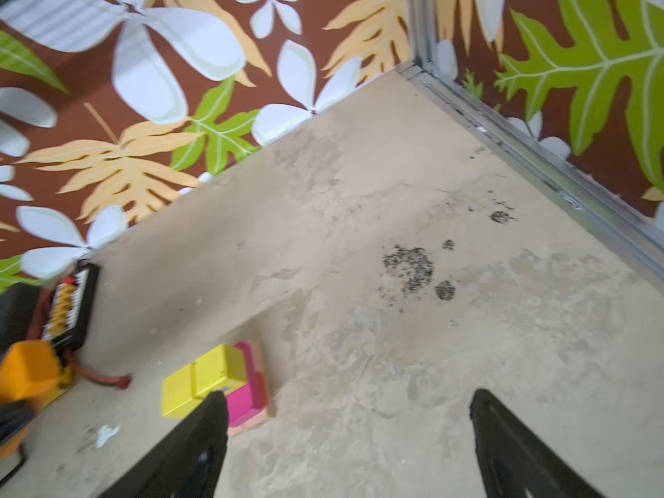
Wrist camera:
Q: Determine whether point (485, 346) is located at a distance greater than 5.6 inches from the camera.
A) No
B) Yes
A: B) Yes
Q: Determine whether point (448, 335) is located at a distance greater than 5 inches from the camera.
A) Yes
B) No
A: A) Yes
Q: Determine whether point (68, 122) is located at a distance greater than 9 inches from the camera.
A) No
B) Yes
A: B) Yes
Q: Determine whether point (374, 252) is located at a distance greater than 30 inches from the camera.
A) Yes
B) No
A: B) No
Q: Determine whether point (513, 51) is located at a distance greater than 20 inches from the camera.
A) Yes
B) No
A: B) No
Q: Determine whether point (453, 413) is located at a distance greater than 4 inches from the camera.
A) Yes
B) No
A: A) Yes
